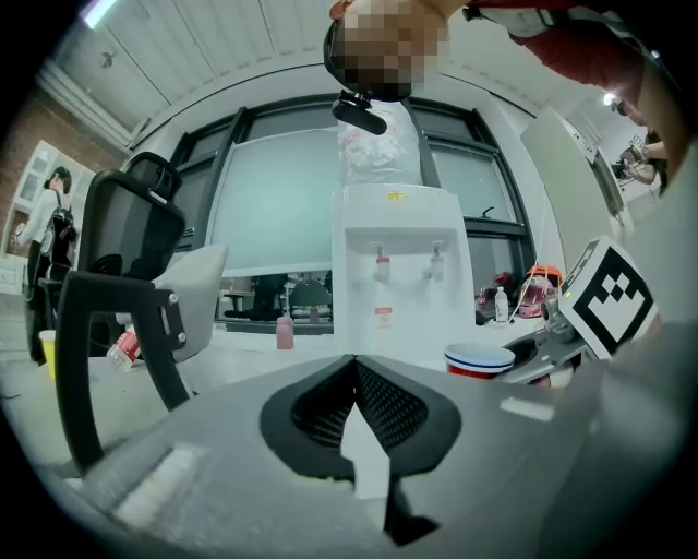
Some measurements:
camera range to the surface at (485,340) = 58.1 cm
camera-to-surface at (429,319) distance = 32.6 cm
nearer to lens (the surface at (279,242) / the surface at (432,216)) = the surface at (432,216)
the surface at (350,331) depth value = 29.9 cm
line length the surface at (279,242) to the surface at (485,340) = 126.7 cm
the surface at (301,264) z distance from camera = 101.2 cm
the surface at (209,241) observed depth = 101.4 cm
